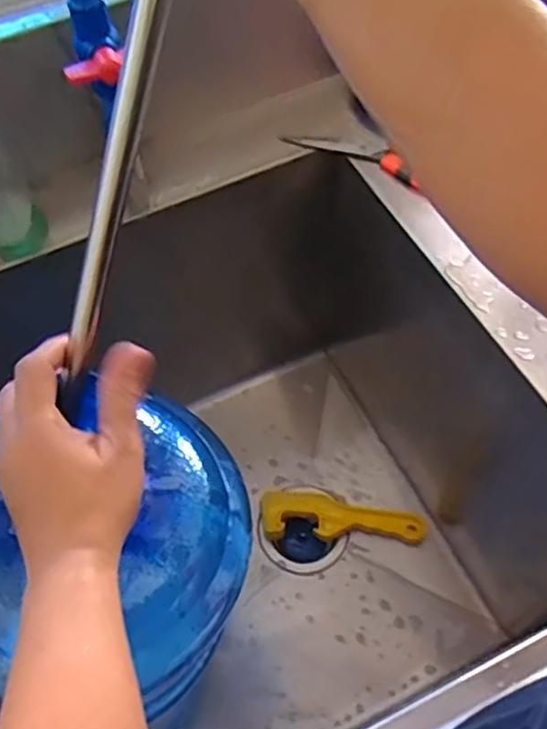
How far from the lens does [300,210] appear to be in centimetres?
81.2

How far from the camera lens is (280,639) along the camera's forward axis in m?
0.779

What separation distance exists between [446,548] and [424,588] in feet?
0.181

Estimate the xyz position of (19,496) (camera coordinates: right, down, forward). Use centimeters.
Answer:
(-13.9, 7.2, 35.7)

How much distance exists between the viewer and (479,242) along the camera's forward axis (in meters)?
0.291

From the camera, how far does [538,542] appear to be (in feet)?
2.610

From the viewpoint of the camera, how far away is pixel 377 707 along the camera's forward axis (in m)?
0.738

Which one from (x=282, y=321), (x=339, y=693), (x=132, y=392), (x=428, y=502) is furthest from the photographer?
(x=282, y=321)

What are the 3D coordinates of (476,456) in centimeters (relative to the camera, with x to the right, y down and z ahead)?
(25.5, 11.5, 84.9)

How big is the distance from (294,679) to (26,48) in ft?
2.307

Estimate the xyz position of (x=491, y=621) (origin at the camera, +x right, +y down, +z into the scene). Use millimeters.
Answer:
(255, 302, 793)

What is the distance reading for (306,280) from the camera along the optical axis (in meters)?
0.899

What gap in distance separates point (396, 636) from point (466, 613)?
91mm

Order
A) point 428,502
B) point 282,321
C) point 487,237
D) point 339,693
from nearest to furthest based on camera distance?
1. point 487,237
2. point 339,693
3. point 428,502
4. point 282,321

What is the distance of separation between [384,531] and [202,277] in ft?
1.346

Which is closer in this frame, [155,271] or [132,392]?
[132,392]

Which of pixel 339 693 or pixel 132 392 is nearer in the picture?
pixel 132 392

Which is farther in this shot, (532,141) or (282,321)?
(282,321)

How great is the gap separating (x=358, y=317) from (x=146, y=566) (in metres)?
0.566

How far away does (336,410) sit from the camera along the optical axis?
95.5 centimetres

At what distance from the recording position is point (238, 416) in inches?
37.03

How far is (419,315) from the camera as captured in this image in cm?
89.8

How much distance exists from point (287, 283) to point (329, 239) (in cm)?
9.4
